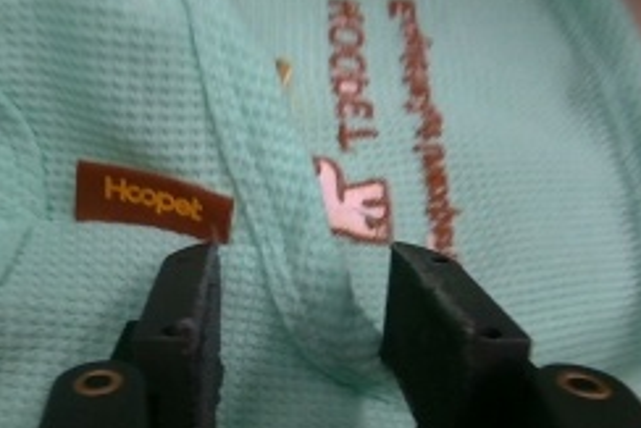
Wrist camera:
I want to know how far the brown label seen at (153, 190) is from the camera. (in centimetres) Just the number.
10.0

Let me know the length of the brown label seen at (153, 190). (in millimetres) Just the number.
27

